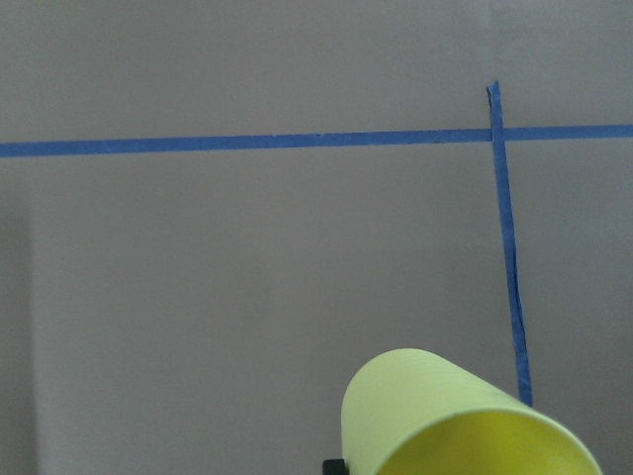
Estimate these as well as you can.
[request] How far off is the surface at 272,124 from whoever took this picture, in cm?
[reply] Estimated at 32.9 cm.
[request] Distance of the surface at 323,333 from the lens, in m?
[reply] Depth: 0.319 m.
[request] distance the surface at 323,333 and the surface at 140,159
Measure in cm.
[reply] Somewhere around 17.5 cm.
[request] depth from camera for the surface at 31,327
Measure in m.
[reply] 0.303 m or so.
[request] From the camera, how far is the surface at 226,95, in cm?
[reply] Depth: 32.8 cm.
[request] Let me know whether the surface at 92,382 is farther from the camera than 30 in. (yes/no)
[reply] No
